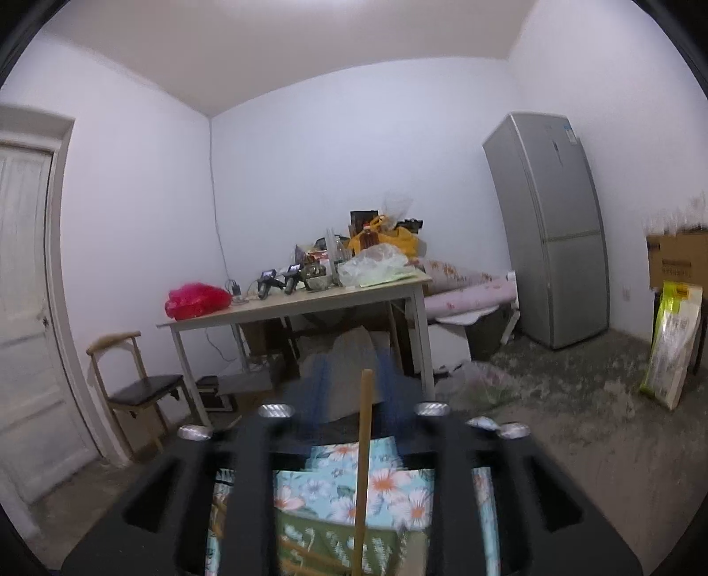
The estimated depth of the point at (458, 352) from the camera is 5.4 feet.
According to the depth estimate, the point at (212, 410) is 5.4 feet from the camera.
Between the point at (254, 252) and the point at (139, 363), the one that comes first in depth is the point at (139, 363).
